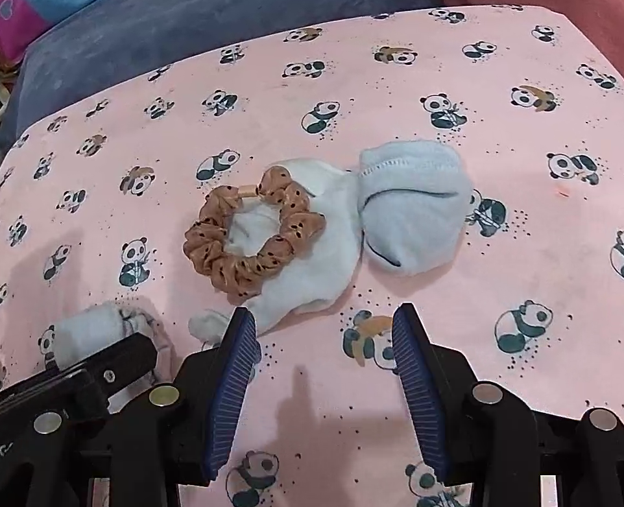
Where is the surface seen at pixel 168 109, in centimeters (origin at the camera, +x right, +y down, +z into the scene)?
(-12.7, -12.5, 32.4)

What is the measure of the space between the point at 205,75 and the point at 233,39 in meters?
0.18

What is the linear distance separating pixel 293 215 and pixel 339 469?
0.12 meters

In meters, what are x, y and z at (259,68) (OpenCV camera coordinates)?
(-0.047, -0.159, 0.319)

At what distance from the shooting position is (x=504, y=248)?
194mm

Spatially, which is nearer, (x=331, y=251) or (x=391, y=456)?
(x=391, y=456)

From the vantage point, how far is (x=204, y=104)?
1.018 feet

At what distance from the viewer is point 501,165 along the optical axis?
0.716ft

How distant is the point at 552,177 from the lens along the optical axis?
20.6 cm

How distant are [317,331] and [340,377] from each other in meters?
0.03

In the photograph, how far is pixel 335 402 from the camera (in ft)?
0.58

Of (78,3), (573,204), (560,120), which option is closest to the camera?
(573,204)

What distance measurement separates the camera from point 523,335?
170 millimetres

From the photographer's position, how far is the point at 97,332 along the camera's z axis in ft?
0.57

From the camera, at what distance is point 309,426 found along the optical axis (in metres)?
0.17

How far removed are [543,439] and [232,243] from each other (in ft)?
0.56

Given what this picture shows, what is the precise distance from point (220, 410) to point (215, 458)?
0.48 inches

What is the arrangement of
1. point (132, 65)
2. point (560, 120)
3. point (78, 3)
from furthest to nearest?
point (78, 3) > point (132, 65) > point (560, 120)

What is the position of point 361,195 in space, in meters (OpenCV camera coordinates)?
(0.023, -0.026, 0.182)

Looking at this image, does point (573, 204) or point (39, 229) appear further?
point (39, 229)

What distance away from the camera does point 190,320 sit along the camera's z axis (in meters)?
0.20

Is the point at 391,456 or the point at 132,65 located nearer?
the point at 391,456

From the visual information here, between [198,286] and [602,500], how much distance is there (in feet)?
0.70
